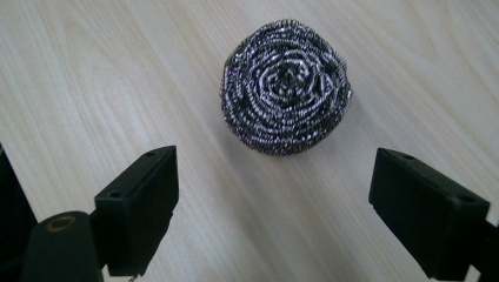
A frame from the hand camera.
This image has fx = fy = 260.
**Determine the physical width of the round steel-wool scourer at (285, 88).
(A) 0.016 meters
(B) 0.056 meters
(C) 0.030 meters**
(B) 0.056 meters

